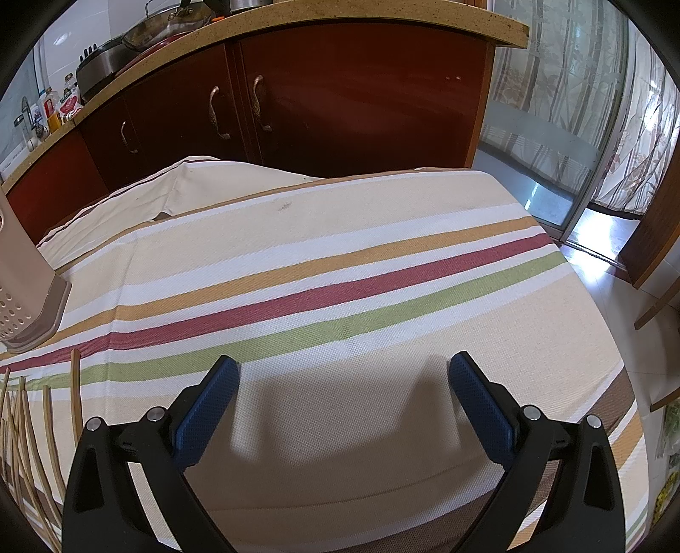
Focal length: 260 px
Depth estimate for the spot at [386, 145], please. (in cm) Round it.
35 cm
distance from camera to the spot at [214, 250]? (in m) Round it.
0.15 m
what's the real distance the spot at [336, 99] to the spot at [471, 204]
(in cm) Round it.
26 cm
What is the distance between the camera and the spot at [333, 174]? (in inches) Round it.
16 in
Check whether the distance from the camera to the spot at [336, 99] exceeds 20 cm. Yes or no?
yes
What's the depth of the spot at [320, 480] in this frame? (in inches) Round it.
3 in
